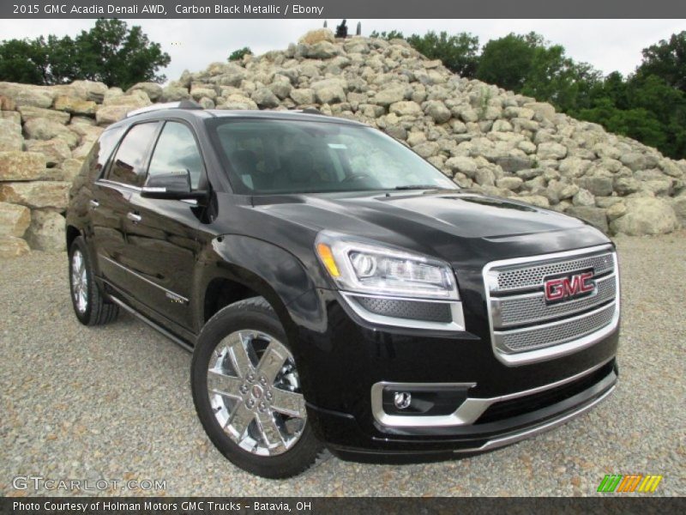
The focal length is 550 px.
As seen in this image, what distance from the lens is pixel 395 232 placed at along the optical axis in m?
2.32

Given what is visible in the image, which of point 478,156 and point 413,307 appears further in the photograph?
point 478,156

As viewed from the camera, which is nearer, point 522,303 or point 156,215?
point 522,303

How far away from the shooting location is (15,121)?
39.3ft

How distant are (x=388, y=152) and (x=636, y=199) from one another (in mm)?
10025

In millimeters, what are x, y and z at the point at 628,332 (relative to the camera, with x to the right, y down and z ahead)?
(2531, 666, 4902)

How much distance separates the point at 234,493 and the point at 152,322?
146 cm

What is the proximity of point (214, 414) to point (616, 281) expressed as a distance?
209 centimetres

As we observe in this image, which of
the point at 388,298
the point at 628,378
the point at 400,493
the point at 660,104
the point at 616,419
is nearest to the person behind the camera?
the point at 388,298

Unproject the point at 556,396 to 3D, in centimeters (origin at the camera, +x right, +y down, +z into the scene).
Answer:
(94, 61, 245)

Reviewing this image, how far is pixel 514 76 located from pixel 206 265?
62.1 metres

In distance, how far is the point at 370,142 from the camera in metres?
3.96

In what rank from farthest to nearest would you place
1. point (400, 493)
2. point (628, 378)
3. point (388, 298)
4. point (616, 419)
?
1. point (628, 378)
2. point (616, 419)
3. point (400, 493)
4. point (388, 298)

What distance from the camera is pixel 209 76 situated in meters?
18.5

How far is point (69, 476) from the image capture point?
265cm

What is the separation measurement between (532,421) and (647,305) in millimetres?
4289

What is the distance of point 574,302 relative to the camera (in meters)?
2.41

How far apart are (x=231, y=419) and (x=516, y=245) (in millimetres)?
1536

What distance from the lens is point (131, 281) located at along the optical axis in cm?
375

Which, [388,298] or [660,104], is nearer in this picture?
[388,298]

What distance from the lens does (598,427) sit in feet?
10.4

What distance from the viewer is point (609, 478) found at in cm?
270

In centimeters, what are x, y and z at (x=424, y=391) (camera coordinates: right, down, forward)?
(32, 52, 213)
